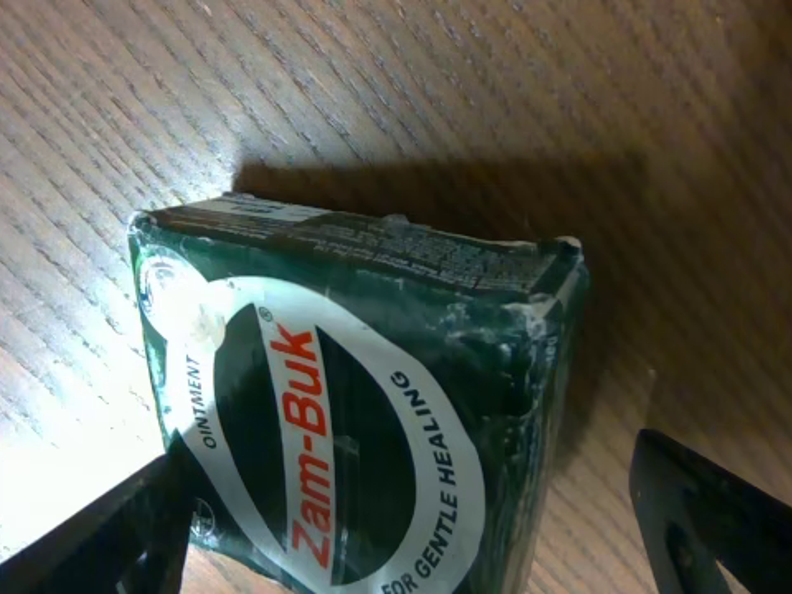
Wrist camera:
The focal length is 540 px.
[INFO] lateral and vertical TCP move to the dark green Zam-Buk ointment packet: 0.00 m to the left / 0.04 m up
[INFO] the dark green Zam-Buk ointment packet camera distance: 0.07 m
